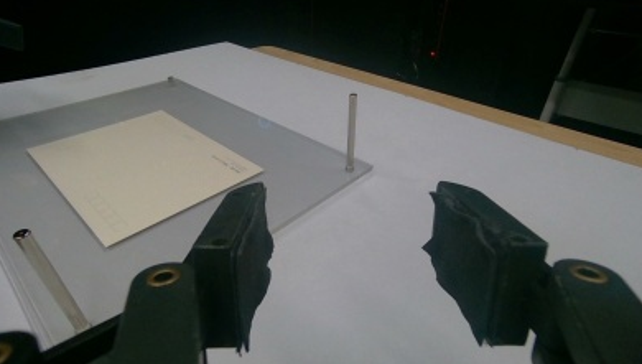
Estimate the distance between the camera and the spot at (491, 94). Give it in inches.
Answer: It's 67.2 inches away.
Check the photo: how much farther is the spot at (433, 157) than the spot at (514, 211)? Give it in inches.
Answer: By about 2.5 inches.
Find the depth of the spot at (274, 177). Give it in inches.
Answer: Approximately 12.0 inches.
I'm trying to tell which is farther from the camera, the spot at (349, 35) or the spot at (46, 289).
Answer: It's the spot at (349, 35).
